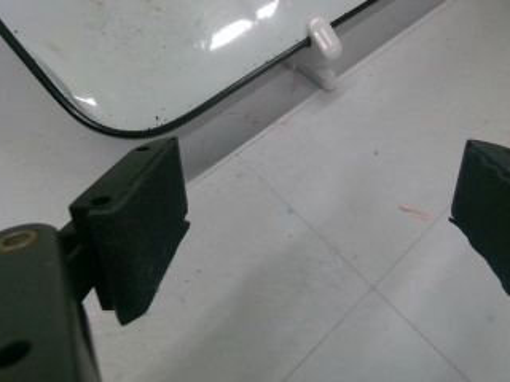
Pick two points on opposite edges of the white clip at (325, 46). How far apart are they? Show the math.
Real span ≈ 3.2 cm
Opposite edges: (310, 79), (334, 28)
Span in the image = √((334 - 310)² + (79 - 28)²) = 56 px
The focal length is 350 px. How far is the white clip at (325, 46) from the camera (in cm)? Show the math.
Depth = focal length · real span / span in the image = 350 · 3.2 / 56 = 20.0 cm
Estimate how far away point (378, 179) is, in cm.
17.2
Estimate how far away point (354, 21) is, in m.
0.236
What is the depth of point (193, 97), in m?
0.153
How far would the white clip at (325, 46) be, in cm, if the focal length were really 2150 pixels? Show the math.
Depth = focal length · real span / span in the image = 2150 · 3.2 / 56 = 122.9 cm
